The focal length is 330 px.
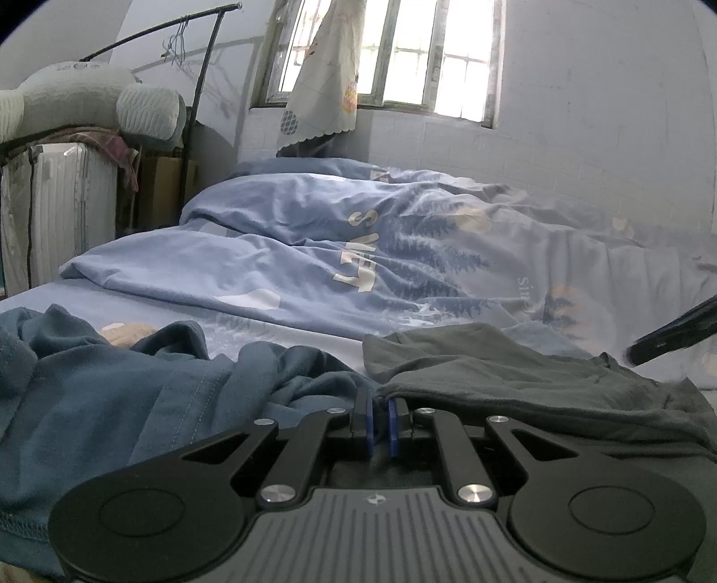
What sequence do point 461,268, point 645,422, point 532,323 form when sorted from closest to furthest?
point 645,422
point 532,323
point 461,268

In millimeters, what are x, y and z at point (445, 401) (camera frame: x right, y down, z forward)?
(30, 36, 135)

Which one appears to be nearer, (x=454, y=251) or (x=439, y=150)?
(x=454, y=251)

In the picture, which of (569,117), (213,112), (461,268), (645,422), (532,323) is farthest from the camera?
(213,112)

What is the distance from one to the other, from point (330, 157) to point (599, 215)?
0.919 m

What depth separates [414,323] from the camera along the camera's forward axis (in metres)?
0.469

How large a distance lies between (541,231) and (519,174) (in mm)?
488

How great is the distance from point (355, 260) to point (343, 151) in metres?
0.693

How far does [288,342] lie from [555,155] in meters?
1.125

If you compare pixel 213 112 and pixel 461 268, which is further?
pixel 213 112

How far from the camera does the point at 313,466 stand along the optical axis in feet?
0.229

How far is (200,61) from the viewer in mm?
975

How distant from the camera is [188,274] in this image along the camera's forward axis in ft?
1.574

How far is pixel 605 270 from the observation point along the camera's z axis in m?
0.600

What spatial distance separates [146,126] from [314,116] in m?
0.532

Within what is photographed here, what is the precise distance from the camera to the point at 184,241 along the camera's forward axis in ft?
1.880

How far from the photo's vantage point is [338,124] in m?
0.968

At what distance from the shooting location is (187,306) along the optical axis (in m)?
0.392

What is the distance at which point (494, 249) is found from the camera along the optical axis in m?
0.610

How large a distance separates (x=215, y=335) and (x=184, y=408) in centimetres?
25.2

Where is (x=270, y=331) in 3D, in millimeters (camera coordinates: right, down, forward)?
(-117, 19, 365)

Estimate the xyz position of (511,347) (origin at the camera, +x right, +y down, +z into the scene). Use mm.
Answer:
(142, 34, 327)
